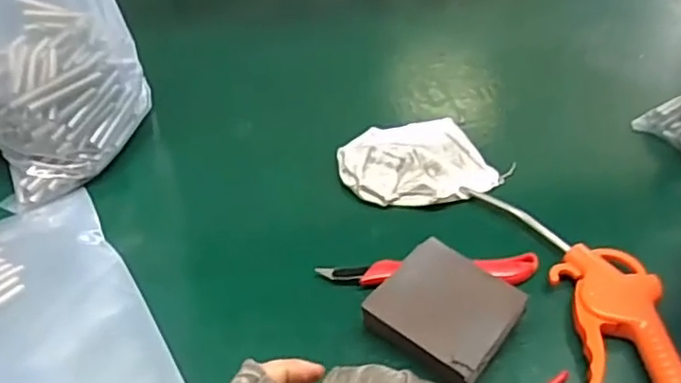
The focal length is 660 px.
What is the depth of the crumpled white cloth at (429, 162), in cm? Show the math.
Endpoints: (339, 176), (483, 157)
Actual span ≈ 11.7 cm
Apparent span = √((483 - 339)² + (176 - 157)²) = 145 px
Distance = focal length · actual span / apparent span = 660 · 11.7 / 145 = 53.3 cm
